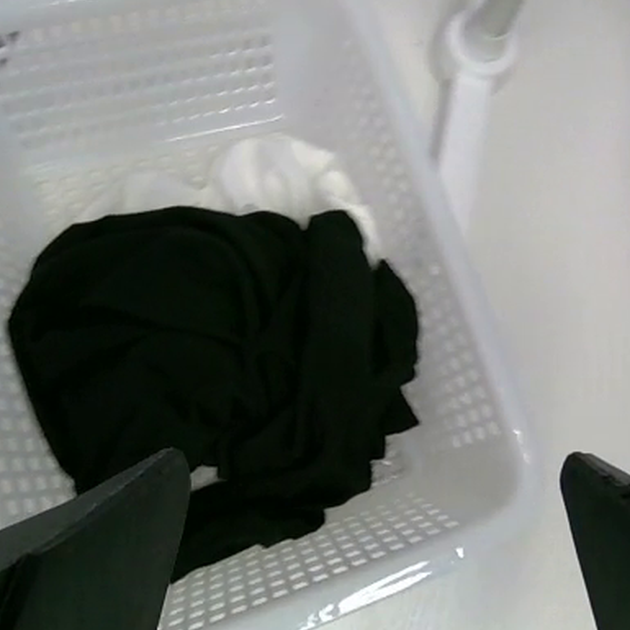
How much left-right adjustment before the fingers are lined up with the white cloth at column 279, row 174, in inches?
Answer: 2.7 left
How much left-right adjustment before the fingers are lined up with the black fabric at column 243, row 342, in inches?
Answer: 2.9 left
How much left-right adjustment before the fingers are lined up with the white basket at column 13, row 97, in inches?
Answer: 8.5 left
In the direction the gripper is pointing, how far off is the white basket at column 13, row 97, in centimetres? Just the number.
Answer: 27.6
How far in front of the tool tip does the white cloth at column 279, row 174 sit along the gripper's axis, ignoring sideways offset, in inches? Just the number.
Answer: 10.9
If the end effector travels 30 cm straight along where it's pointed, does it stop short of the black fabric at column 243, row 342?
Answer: nope
